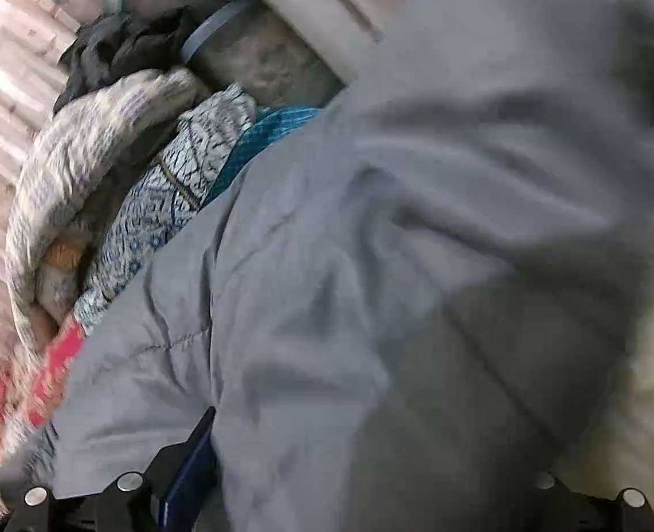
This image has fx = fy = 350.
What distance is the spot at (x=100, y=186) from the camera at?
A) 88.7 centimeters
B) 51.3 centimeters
B
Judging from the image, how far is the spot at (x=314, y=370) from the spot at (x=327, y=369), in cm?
0.4 centimeters
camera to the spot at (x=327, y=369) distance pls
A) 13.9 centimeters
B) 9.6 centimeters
B
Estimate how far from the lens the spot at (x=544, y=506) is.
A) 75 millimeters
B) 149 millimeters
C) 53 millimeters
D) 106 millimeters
C
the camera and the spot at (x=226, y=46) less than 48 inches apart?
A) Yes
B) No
A
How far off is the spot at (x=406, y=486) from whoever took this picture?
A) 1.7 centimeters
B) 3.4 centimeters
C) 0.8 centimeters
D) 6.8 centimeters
D
